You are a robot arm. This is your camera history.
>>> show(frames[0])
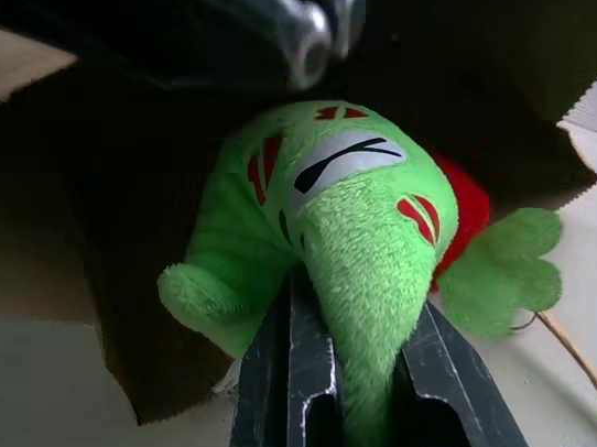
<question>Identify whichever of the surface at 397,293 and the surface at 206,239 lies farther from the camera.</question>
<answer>the surface at 206,239</answer>
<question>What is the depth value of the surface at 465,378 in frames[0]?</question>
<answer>0.060 m</answer>
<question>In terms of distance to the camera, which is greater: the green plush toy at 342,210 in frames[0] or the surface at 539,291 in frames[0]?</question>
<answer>the surface at 539,291 in frames[0]</answer>
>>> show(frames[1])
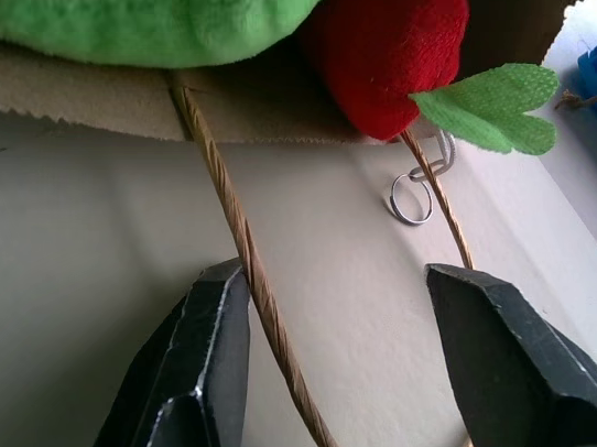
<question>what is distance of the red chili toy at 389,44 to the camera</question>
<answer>0.118 m</answer>
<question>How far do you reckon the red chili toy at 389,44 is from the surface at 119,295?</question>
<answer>0.094 m</answer>
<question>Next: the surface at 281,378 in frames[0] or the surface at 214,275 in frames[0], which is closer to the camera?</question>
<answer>the surface at 281,378 in frames[0]</answer>
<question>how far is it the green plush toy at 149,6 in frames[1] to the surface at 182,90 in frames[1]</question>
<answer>0.028 m</answer>
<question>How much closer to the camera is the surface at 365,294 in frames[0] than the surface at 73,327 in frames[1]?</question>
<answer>0.024 m</answer>
